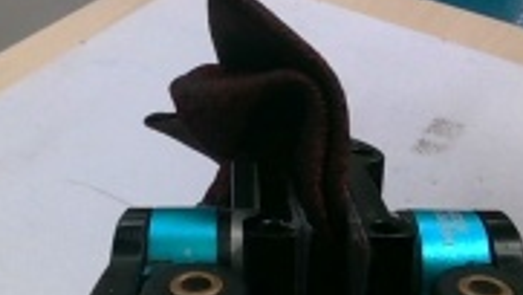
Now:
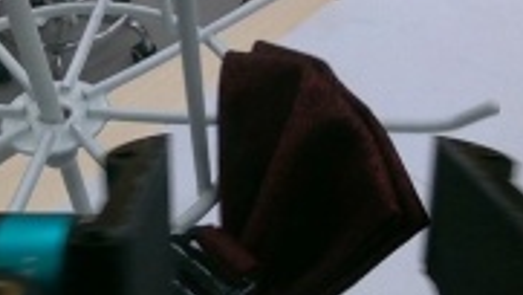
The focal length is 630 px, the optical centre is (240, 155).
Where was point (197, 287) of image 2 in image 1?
moved
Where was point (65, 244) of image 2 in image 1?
on the gripper
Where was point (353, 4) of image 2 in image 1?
[99, 46]
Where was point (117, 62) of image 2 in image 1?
out of view
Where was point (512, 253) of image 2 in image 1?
on the gripper
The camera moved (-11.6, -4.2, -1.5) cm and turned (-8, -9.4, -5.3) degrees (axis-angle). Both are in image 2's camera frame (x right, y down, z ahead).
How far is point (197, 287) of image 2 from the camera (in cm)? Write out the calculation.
Same point in image 1: it moved, so can't triangulate
Estimated depth ≈ 12.0 cm
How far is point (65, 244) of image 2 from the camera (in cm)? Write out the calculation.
Same point in image 1: it moves with the camera, so can't triangulate
Estimated depth ≈ 7.5 cm
